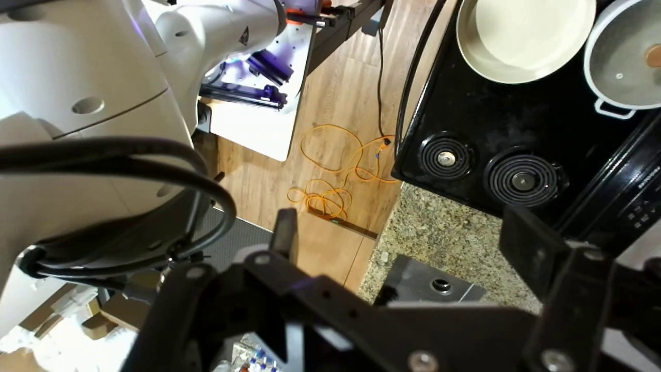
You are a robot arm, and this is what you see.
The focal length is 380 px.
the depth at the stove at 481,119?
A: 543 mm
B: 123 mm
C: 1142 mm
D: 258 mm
C

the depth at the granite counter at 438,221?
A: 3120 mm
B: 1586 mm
B

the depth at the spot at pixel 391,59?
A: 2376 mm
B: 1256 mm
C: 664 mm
A

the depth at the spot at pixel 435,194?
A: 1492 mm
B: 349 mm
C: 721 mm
A

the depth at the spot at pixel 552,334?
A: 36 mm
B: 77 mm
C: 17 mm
B

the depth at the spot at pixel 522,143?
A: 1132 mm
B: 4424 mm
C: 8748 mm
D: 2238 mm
A

